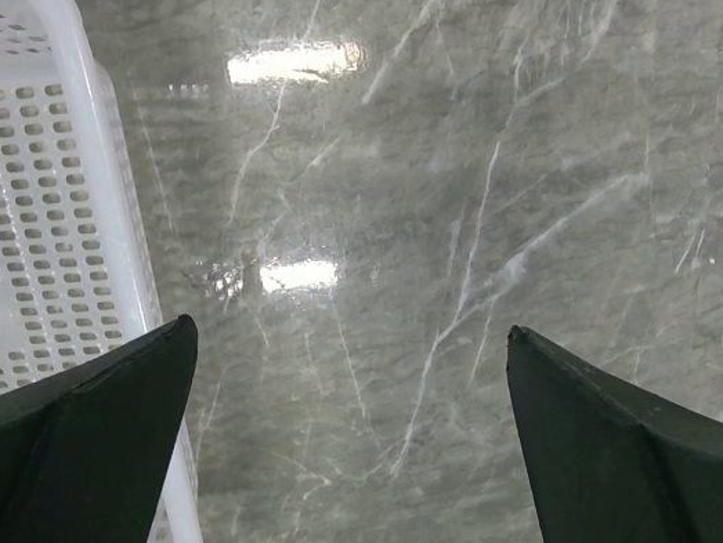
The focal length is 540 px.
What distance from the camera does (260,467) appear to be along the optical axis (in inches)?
14.60

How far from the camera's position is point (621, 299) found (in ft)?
1.085

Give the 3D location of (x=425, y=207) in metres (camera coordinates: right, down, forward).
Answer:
(0.037, -0.037, 0.314)

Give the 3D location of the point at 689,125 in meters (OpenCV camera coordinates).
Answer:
(0.184, -0.082, 0.298)

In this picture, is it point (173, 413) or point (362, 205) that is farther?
point (362, 205)

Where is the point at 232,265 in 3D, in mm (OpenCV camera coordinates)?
(-77, -3, 325)

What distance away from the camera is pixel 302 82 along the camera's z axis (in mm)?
292

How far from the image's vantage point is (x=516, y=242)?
32.0cm

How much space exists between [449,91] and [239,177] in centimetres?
12.6

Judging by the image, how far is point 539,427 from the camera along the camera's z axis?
0.120 metres

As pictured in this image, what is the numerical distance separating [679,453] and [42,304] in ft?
1.143

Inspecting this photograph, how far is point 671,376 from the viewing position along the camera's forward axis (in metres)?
0.347

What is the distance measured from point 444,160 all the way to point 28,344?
27.6 centimetres

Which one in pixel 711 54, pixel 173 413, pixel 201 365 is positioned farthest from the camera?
pixel 201 365

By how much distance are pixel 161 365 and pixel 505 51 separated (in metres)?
0.246

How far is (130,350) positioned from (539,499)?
0.096m

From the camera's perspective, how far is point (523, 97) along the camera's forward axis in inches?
11.57

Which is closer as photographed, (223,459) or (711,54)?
(711,54)

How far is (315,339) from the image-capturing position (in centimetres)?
34.0

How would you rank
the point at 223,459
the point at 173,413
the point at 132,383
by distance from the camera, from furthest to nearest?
the point at 223,459, the point at 173,413, the point at 132,383

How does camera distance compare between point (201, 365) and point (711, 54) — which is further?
point (201, 365)

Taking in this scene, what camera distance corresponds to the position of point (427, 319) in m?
0.335

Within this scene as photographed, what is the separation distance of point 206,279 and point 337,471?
160 millimetres
